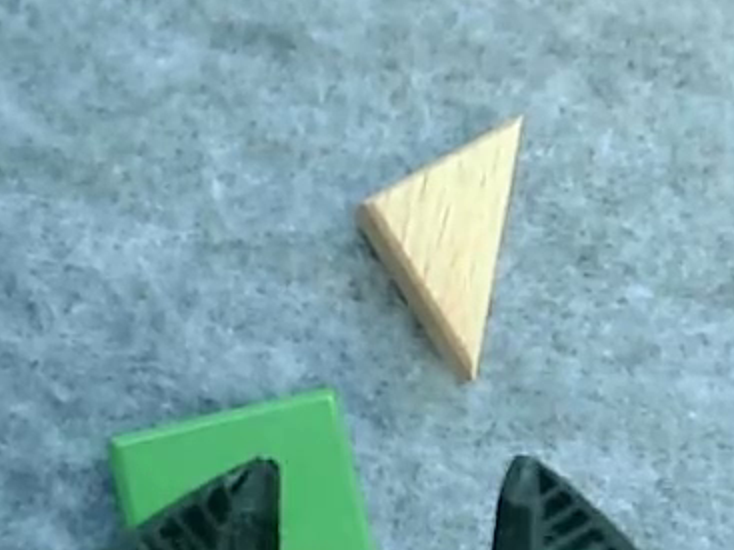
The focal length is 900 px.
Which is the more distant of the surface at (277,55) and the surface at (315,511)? The surface at (277,55)
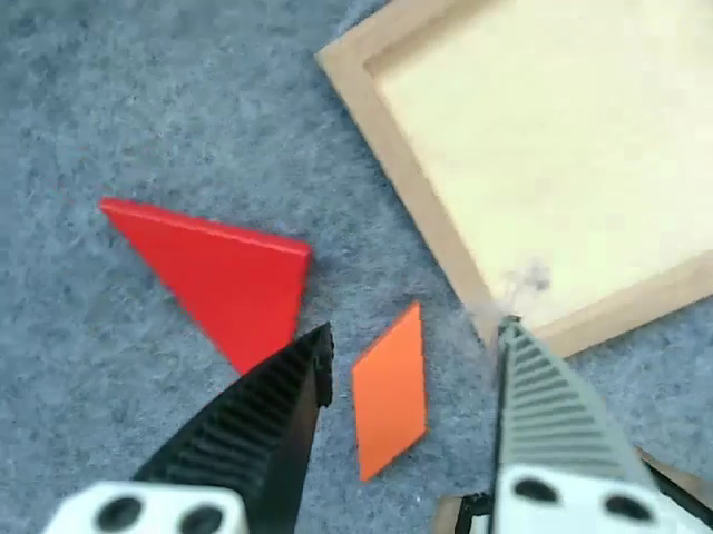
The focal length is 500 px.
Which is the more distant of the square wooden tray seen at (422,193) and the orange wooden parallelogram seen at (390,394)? The orange wooden parallelogram
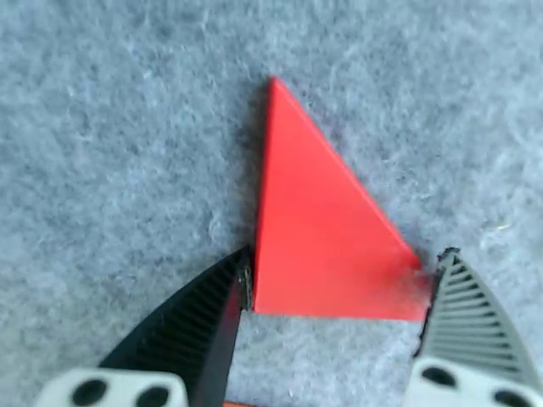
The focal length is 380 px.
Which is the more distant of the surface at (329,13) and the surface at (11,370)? The surface at (11,370)
